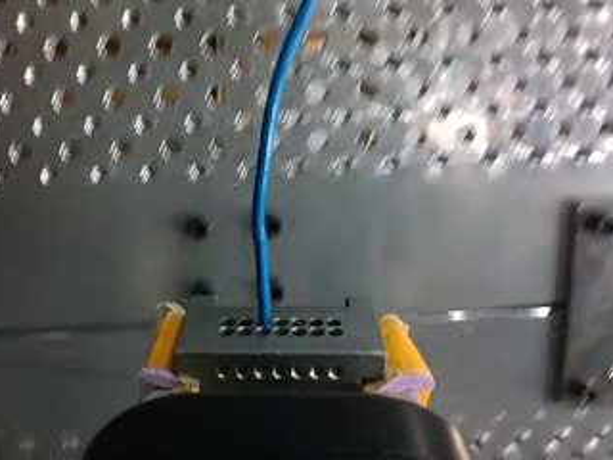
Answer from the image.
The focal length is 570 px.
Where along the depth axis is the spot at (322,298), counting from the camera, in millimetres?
about 252 mm
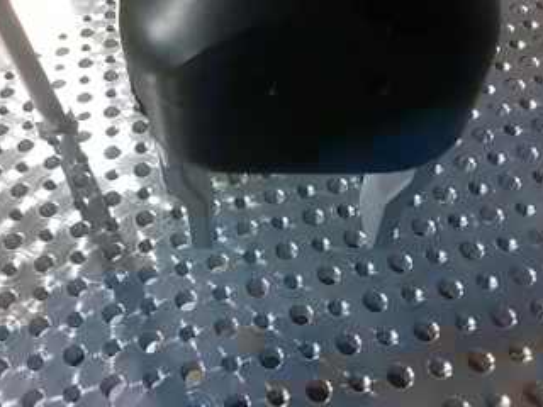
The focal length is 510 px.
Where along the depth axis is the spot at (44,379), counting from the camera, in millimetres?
about 181 mm
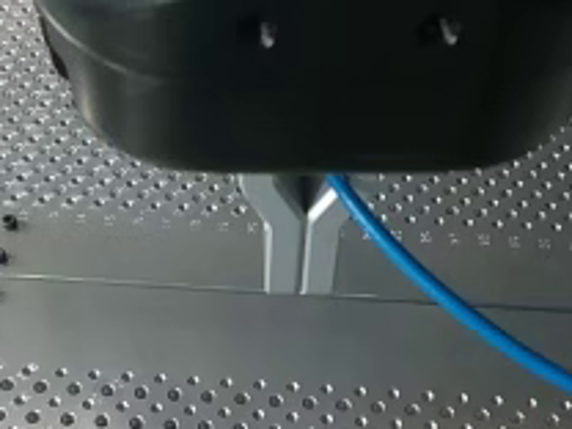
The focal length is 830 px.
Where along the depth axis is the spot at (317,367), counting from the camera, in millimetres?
about 506 mm
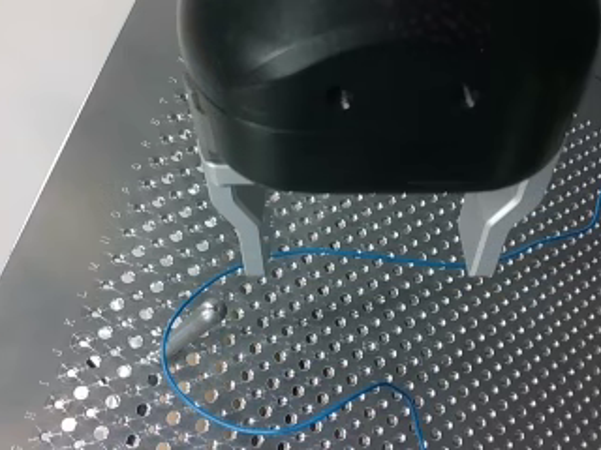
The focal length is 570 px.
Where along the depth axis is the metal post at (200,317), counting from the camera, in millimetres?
about 257 mm
